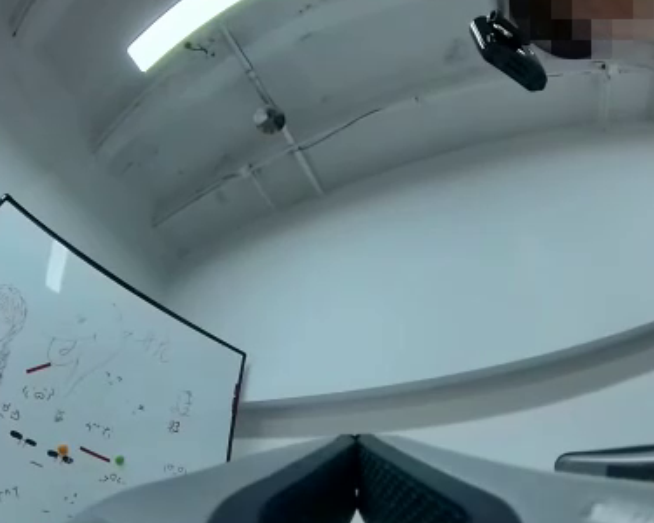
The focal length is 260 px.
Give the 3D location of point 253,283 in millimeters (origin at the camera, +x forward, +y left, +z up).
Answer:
(1683, 478, -137)

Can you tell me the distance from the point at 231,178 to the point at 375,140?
1139 millimetres

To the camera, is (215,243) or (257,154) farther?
(215,243)

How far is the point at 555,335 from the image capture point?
70.5 centimetres

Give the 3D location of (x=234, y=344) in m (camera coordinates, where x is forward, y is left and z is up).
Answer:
(1.387, 0.525, -0.455)

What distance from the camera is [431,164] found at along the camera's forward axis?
5.629ft

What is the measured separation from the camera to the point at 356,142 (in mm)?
1773

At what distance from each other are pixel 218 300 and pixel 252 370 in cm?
70.7

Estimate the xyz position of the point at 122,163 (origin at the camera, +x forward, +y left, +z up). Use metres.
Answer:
(2.107, 1.892, 0.964)

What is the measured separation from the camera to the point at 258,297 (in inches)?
61.54

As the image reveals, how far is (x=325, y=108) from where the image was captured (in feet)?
5.995

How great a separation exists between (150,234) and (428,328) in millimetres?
2589

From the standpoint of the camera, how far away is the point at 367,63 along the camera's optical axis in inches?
62.77

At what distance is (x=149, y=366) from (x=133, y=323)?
0.165 metres

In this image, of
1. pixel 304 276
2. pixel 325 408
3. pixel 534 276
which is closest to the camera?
pixel 534 276

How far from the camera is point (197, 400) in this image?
0.899 meters

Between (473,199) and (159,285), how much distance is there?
2620mm

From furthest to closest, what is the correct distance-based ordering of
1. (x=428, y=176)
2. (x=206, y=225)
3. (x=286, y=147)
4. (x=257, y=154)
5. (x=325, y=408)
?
(x=206, y=225) → (x=257, y=154) → (x=286, y=147) → (x=428, y=176) → (x=325, y=408)

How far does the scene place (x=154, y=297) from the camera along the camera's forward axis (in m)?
2.172

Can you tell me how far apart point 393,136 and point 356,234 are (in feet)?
2.567

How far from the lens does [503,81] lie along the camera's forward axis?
53.03 inches
